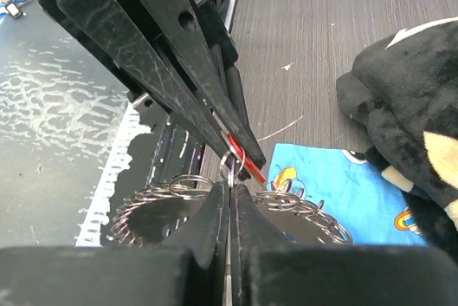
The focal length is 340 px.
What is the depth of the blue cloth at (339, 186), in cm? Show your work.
Physical span ≈ 19.9 cm
Opposite edges: (275, 145), (425, 242)
Span in pixels = √((425 - 275)² + (242 - 145)²) = 179 px
Distance = focal length · physical span / span in pixels = 340 · 19.9 / 179 = 37.8 cm
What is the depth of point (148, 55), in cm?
16.3
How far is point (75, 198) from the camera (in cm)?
43.6
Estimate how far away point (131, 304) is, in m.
0.033
